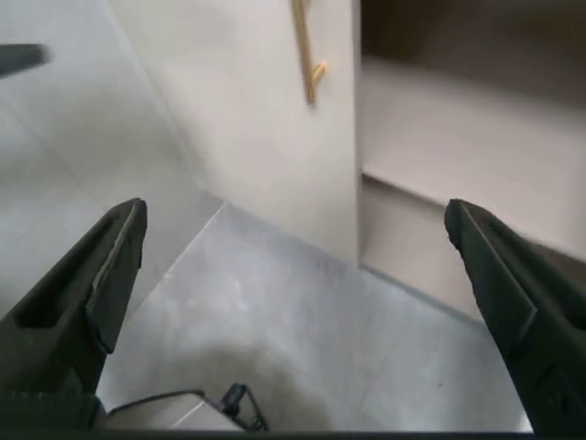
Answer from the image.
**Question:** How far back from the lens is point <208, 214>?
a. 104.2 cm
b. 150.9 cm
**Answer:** a.

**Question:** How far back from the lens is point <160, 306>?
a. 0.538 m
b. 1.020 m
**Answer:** b.

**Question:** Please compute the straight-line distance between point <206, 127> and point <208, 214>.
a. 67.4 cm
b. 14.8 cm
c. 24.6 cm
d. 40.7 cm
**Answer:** d.

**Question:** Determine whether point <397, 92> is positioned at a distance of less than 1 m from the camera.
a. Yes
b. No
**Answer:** a.

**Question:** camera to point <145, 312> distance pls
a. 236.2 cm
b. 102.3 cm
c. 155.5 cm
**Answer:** b.

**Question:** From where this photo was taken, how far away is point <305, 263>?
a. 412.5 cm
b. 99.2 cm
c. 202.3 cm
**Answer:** b.

